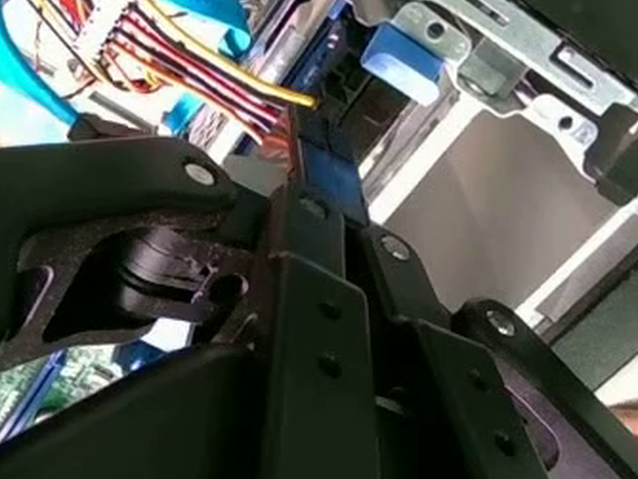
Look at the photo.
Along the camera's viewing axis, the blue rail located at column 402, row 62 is 15.4 centimeters out.
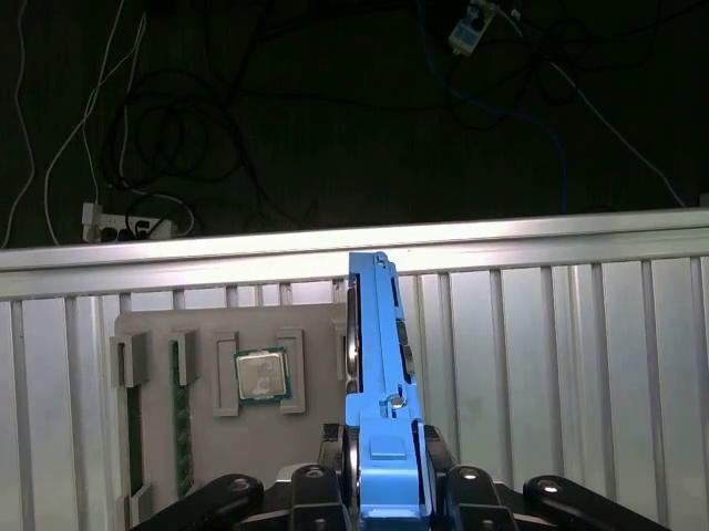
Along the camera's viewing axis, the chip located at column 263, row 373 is 30.9 centimeters out.
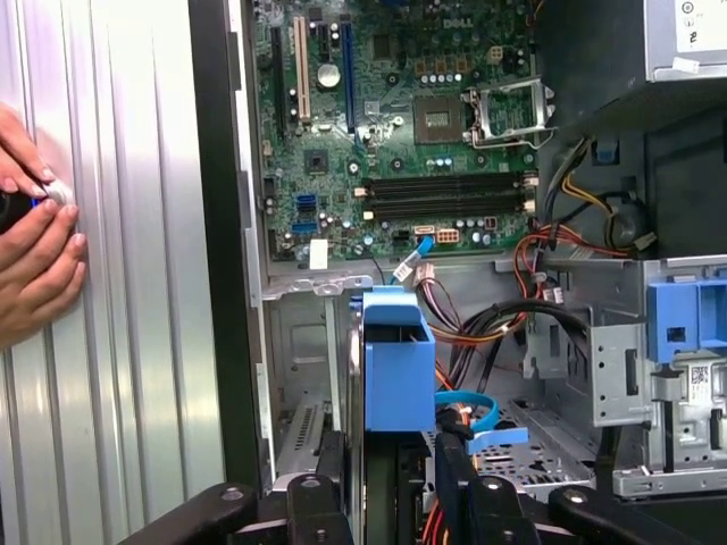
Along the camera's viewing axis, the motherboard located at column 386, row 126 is 40.4 centimeters out.
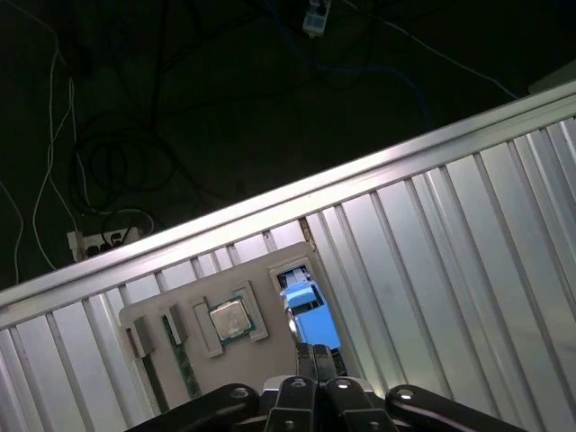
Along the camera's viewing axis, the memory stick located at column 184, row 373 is 34.5 centimeters out.
